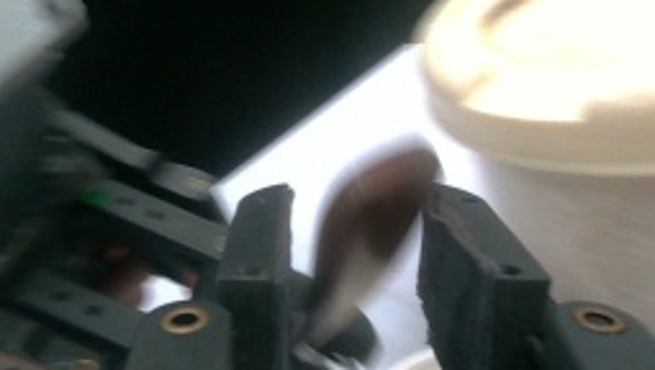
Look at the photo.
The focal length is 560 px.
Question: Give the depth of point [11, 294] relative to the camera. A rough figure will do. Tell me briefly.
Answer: Close to 140 millimeters.

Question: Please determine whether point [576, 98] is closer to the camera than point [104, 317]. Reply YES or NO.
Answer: NO.

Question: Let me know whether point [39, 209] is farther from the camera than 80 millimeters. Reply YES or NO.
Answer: YES.

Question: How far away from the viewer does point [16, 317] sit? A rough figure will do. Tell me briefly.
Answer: Around 137 millimeters.

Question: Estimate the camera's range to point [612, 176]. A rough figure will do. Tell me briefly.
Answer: About 157 millimeters.

